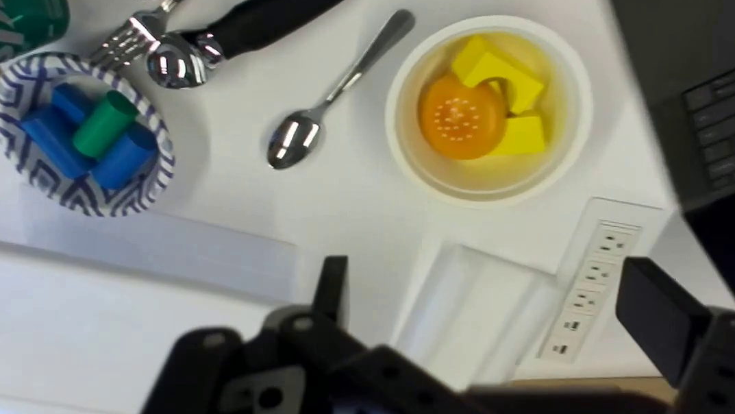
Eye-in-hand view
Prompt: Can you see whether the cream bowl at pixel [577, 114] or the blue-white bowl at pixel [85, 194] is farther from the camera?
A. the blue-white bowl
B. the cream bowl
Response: A

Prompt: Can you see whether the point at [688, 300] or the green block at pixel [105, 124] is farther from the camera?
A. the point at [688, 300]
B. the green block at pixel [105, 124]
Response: B

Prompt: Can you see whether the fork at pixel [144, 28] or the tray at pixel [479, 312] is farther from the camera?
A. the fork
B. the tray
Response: B

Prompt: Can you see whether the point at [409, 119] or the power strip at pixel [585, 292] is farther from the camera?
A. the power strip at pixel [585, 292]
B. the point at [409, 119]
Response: A

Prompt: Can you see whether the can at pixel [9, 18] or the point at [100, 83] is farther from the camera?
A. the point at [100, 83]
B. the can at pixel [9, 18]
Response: A

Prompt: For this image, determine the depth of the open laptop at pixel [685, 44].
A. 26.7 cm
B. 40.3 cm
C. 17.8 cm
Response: B

